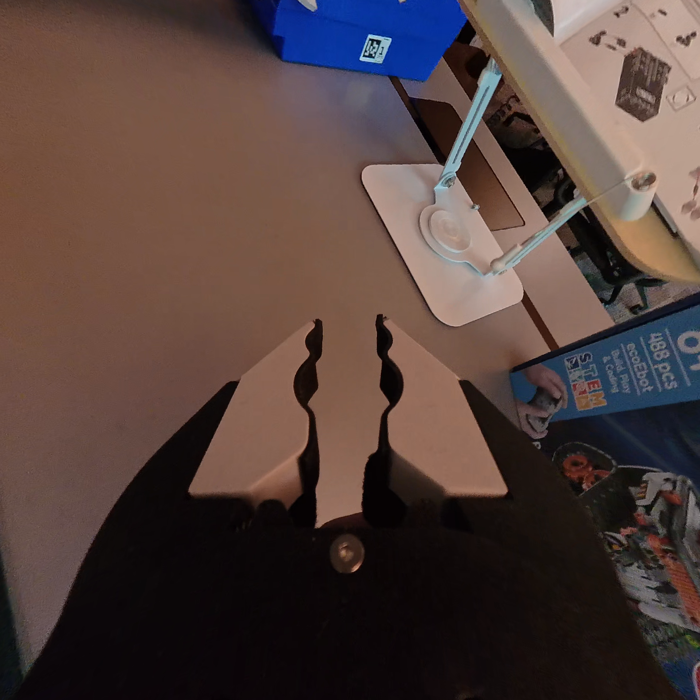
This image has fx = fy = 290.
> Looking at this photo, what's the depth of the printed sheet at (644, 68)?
18.7 cm
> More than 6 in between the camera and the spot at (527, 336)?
Yep
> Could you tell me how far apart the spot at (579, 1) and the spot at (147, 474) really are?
34.3 cm
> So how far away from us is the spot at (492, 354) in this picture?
33.5 cm
